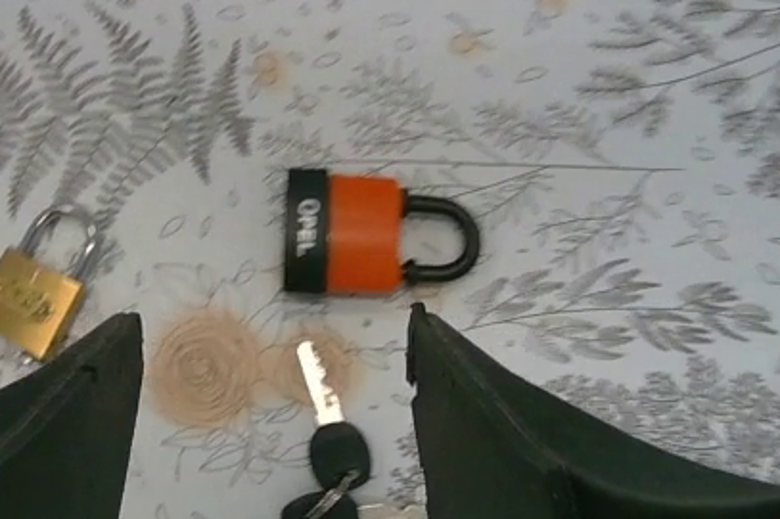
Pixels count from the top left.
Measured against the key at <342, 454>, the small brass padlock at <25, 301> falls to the left in the image.
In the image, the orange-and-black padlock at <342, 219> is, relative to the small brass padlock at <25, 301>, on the right.
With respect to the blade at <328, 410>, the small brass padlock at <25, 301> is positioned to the left in the frame.
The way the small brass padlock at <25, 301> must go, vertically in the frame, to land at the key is down.
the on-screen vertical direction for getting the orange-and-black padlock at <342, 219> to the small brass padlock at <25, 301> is down
